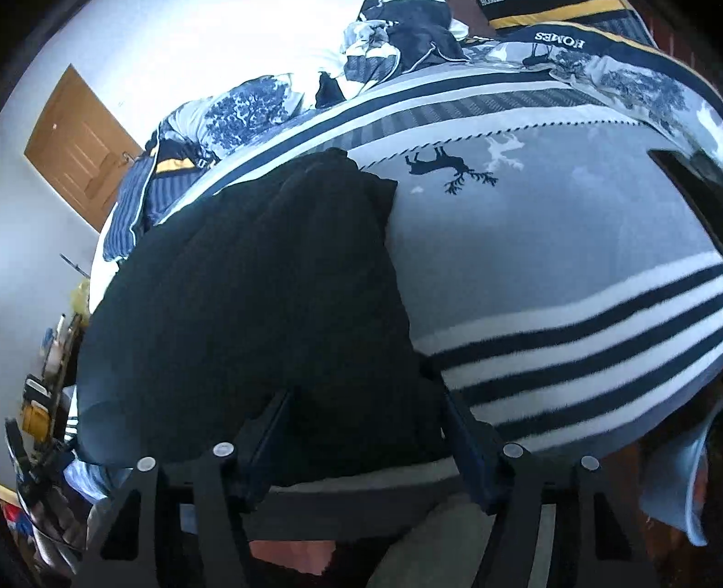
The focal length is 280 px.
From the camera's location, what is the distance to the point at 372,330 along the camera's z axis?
4.98 inches

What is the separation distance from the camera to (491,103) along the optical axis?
329 mm

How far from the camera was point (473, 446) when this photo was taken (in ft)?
0.234

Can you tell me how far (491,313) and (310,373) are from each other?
114mm

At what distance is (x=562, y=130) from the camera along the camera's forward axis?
239 millimetres

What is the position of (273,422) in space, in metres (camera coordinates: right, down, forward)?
(-0.031, 0.044, 0.086)

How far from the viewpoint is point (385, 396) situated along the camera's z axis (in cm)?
11.1

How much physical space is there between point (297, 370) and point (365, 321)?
38 millimetres

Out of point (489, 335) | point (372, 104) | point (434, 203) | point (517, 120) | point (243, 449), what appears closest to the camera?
point (243, 449)

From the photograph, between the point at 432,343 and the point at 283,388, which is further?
the point at 432,343

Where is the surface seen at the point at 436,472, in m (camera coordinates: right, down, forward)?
(0.040, 0.092, 0.122)

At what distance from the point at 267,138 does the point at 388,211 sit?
2.078 ft

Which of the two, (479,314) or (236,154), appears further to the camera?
(236,154)

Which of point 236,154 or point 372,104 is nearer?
point 372,104

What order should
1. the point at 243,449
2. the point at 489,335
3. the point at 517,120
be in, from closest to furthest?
1. the point at 243,449
2. the point at 489,335
3. the point at 517,120

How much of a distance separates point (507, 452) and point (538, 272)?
14.1cm

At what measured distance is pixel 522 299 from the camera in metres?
0.159

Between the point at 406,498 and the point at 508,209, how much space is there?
219mm

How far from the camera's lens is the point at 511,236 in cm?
18.7

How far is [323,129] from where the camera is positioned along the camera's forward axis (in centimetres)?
50.1

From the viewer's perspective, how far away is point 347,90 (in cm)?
59.5

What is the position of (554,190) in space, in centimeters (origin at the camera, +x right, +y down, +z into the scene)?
(16.9, -9.6, 19.5)

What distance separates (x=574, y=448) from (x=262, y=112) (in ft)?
3.118
